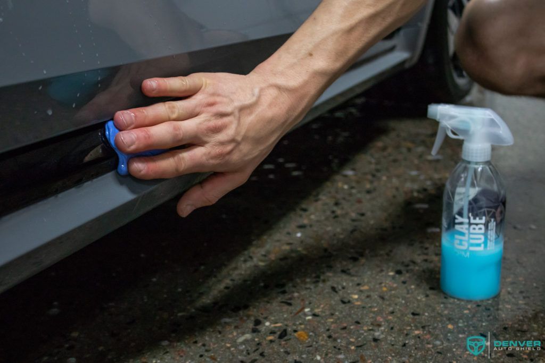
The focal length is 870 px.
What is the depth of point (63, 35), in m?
0.831
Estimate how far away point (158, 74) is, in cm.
93.9
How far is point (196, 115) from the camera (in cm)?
94.0
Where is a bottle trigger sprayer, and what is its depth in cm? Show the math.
Pixel: (472, 202)
Edge pixels: (470, 107), (473, 298)
Span in pixels = √((473 - 470)² + (298 - 107)²) = 191 px
Real span ≈ 24.0 cm
Depth = focal length × real span / span in pixels = 870 × 24.0 / 191 = 109.3 cm
